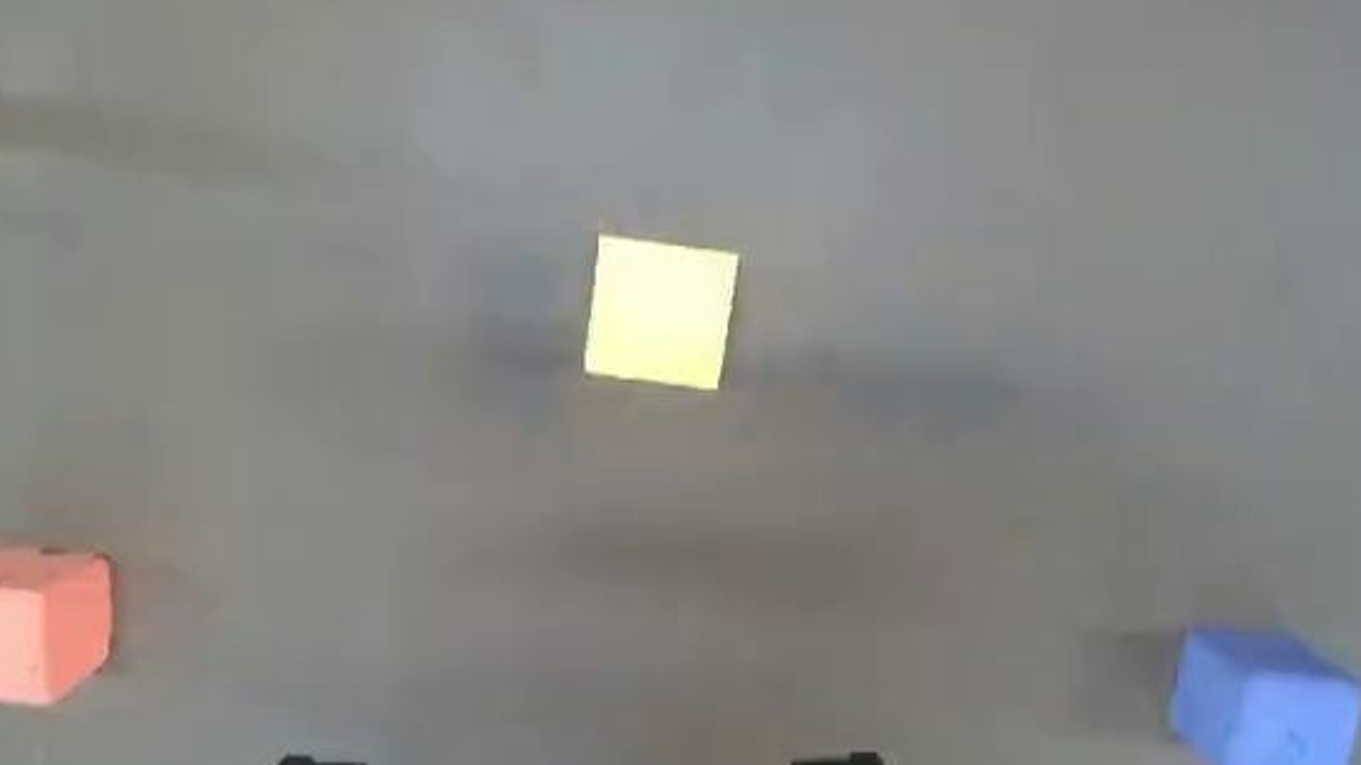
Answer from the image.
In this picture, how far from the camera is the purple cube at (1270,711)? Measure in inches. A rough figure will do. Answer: Roughly 18 inches.
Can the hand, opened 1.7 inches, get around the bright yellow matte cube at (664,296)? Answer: Nope
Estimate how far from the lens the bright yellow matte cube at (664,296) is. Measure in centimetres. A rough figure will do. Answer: It's about 42 centimetres away.
